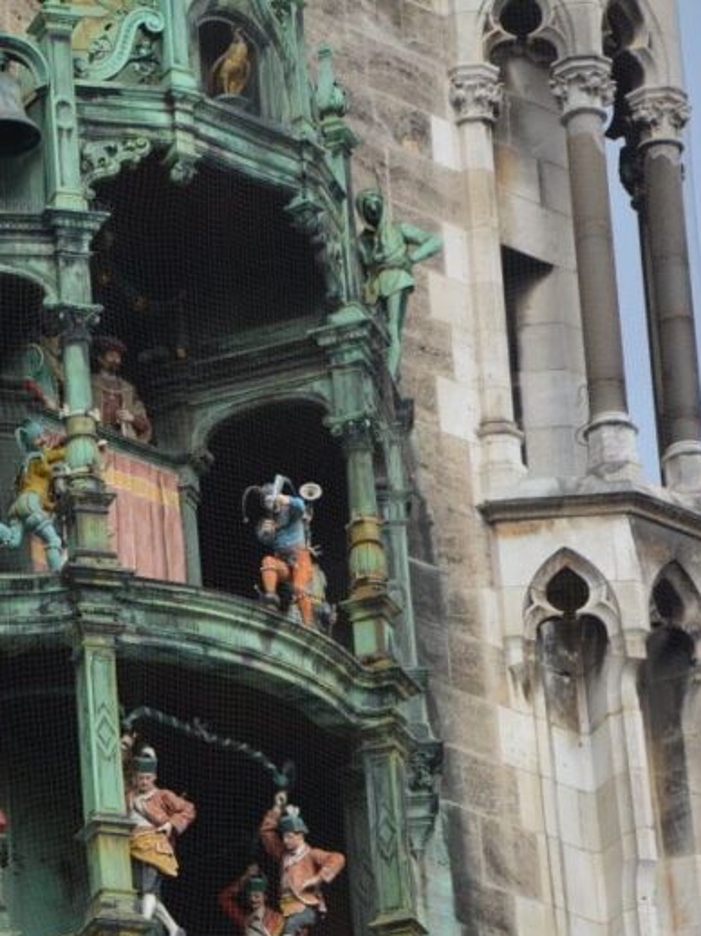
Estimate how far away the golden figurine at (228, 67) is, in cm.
3628.1
